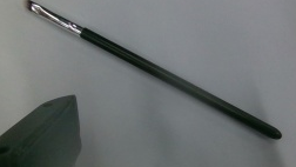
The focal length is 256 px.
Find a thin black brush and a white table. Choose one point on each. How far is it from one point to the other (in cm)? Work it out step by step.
Thin black brush: at (157, 70), depth ≈ 13.3 cm
White table: at (276, 19), depth ≈ 13.7 cm
Difference across the image ≈ 6.9 cm
Depth difference = 13.7 - 13.3 = 0.4 cm
Distance = √(difference across the image² + depth difference²) = √(6.9² + 0.4²) = 6.9 cm
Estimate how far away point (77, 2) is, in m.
0.138
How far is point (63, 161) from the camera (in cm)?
8.0
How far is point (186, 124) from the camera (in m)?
0.134
